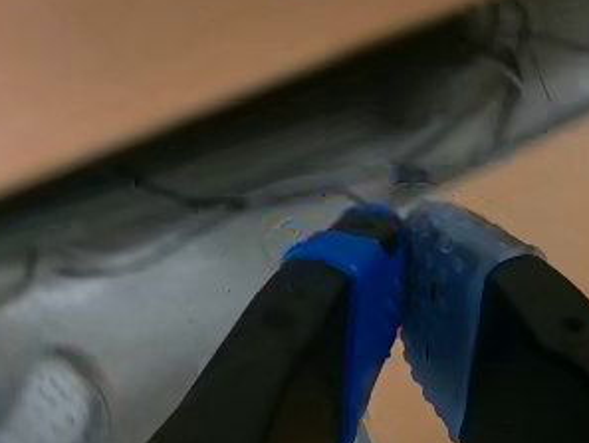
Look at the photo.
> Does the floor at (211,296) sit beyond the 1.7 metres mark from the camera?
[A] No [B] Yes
A
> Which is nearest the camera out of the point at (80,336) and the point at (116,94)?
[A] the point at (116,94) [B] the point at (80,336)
A
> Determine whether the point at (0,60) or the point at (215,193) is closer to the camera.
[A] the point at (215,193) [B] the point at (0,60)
B
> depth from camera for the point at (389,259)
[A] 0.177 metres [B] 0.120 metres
B
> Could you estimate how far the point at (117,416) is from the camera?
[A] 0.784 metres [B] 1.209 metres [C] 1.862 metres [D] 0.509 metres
B
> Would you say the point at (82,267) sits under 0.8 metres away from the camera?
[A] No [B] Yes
A
